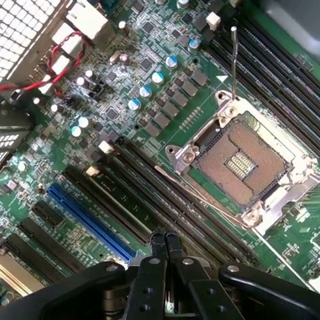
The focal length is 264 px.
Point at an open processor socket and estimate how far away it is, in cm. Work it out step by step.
Location: (242, 163)
Opposite edges: (219, 189), (278, 124)
Apparent size = √((278 - 219)² + (189 - 124)²) = 88 px
True size ≈ 6.6 cm
Distance = focal length · true size / apparent size = 264 · 6.6 / 88 = 19.8 cm
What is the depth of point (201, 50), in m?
0.195
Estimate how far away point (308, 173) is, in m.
0.196
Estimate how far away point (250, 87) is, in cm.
19.0
